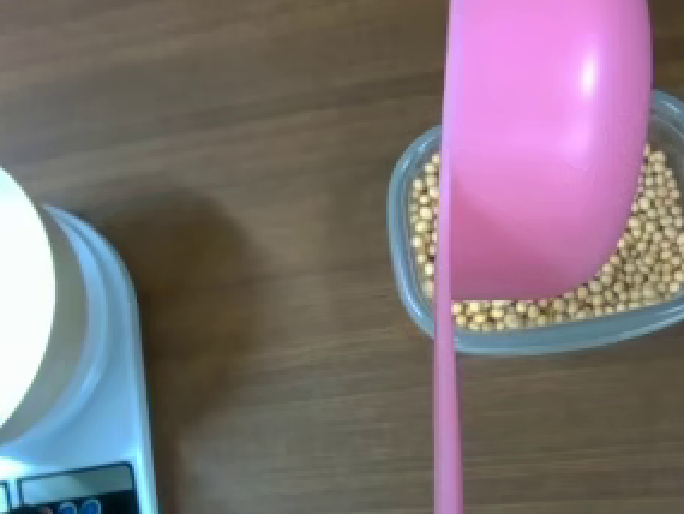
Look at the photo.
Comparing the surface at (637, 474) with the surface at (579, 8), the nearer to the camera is the surface at (579, 8).
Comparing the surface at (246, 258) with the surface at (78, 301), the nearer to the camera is the surface at (78, 301).
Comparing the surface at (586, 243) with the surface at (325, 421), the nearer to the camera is the surface at (586, 243).
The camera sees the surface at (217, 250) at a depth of 477 mm.
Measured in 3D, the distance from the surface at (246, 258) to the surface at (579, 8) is 384 mm.
